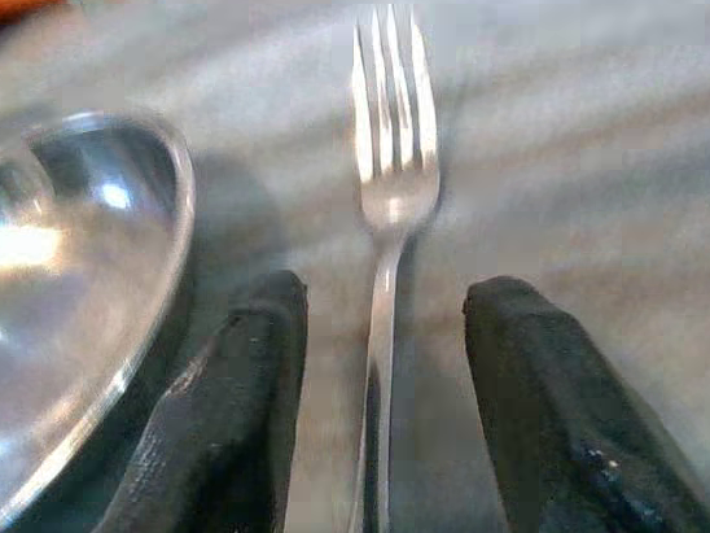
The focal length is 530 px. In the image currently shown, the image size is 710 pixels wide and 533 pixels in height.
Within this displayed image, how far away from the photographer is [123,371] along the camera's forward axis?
0.349 feet

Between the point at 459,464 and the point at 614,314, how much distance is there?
0.150ft

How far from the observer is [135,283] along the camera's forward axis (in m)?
0.160

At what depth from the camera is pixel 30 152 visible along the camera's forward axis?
18.8cm

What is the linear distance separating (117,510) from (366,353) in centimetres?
7.6

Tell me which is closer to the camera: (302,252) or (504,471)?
(504,471)

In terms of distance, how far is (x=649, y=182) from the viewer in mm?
128

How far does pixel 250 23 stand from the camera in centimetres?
25.0

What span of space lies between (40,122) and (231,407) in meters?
0.277

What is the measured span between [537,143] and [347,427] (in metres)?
0.092

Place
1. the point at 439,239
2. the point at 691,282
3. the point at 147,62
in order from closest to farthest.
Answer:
the point at 691,282 < the point at 439,239 < the point at 147,62

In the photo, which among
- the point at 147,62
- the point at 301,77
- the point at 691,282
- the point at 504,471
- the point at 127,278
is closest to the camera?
the point at 504,471

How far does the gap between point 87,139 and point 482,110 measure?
0.132 m

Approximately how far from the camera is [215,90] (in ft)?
0.732

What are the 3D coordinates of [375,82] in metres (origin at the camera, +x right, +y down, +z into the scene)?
(0.007, -0.065, 0.185)

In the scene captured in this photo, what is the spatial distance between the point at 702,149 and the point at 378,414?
3.90 inches

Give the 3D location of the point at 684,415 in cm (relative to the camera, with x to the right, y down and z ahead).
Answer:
(5.9, 2.7, 9.7)

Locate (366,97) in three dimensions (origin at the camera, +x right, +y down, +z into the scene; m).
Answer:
(0.004, -0.058, 0.182)

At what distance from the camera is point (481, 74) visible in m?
0.170

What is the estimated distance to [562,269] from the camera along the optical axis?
122 millimetres

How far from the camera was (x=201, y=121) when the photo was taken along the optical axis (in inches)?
8.33

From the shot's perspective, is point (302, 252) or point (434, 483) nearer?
point (434, 483)
